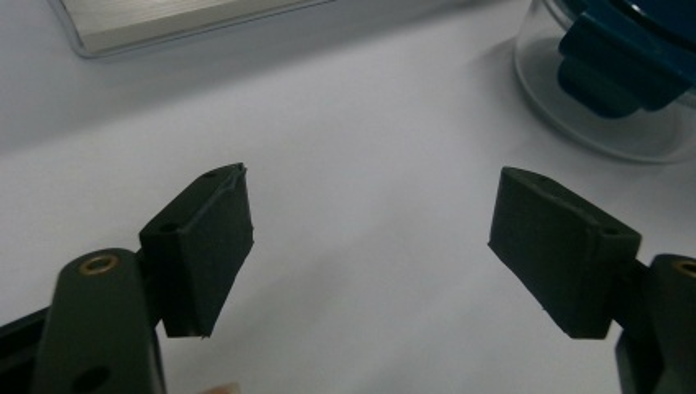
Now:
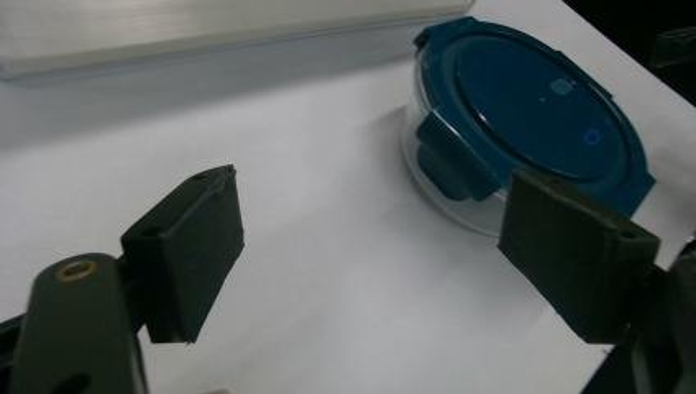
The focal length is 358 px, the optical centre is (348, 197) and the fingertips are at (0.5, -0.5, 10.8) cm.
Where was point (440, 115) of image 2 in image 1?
[593, 17]
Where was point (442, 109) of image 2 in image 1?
[591, 10]
